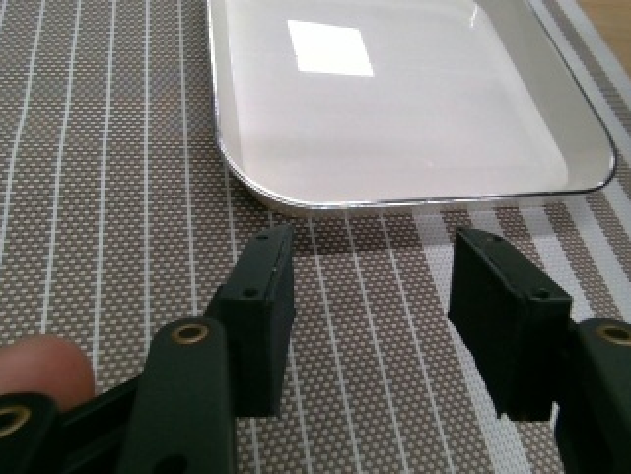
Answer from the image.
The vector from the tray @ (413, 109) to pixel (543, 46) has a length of 9.2 centimeters.
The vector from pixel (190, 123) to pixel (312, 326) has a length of 8.4 centimeters.
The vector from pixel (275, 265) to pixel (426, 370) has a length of 6.7 centimeters.
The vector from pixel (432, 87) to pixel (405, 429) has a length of 13.9 centimeters.
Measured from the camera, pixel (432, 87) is 18.4 centimeters away.
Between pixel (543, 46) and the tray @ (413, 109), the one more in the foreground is the tray @ (413, 109).
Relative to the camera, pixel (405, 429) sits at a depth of 11.6 centimeters.
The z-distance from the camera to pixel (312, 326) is 12.6 centimeters.
